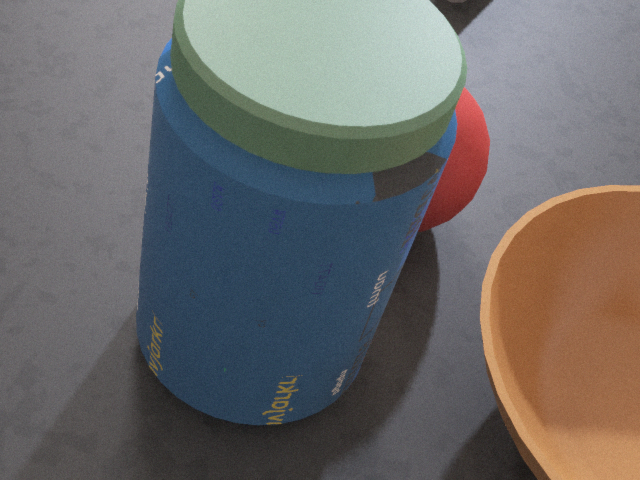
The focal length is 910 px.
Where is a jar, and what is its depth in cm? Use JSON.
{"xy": [287, 193], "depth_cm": 21.0}
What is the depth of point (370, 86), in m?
0.21
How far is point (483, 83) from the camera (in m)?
0.44
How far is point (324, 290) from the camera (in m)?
0.24
